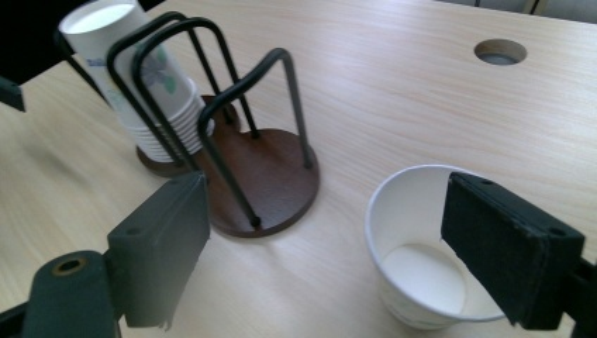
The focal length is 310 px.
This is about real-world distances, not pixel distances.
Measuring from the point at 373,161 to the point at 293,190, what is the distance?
75 millimetres

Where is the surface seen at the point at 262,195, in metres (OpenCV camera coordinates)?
(-0.028, 0.021, 0.246)

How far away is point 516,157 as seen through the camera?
24.2 centimetres

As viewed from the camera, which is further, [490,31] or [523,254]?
[490,31]

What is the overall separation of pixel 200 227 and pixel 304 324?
0.136 metres

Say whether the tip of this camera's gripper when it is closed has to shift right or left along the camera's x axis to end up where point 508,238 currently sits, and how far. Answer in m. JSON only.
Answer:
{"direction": "right", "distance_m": 0.040}

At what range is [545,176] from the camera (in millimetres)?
228

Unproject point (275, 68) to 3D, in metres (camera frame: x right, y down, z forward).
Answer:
(-0.027, -0.121, 0.370)

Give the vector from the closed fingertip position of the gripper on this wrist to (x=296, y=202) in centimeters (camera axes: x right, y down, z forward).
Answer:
(-1.0, 1.9, 12.4)

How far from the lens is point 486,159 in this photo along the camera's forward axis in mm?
245

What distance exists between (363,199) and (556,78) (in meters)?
0.225

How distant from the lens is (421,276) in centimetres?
19.9

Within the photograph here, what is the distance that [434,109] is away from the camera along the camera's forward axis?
28.8 centimetres

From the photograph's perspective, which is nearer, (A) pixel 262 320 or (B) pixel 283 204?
(A) pixel 262 320

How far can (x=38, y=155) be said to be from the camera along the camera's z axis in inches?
13.44

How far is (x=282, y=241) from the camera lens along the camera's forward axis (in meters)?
0.230

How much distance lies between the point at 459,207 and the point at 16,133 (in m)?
0.492

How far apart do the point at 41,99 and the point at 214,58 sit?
24.6 centimetres

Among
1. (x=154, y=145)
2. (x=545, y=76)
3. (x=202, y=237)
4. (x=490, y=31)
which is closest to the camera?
(x=202, y=237)

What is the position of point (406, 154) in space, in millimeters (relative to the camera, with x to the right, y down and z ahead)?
(93, -12, 261)

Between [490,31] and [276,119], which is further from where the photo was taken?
[490,31]

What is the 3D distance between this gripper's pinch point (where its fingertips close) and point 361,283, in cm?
11.8

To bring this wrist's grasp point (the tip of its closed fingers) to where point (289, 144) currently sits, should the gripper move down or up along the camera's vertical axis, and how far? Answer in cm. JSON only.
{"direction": "up", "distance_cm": 2.8}

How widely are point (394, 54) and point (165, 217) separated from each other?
0.344 metres

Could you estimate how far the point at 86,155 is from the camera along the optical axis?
1.076 ft

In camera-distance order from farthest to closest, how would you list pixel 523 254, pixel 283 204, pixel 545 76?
pixel 545 76 → pixel 283 204 → pixel 523 254

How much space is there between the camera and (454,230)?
0.301ft
